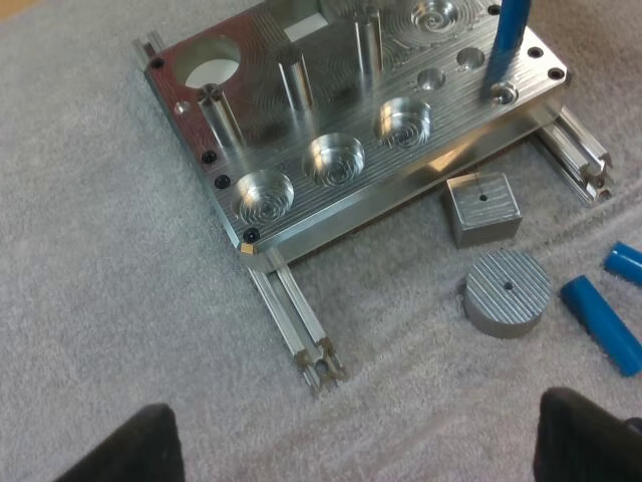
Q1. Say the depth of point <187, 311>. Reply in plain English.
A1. Somewhere near 16.5 in.

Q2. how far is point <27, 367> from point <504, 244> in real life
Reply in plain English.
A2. Roughly 13.1 in in a straight line.

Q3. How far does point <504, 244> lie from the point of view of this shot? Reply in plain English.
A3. Depth: 16.3 in.

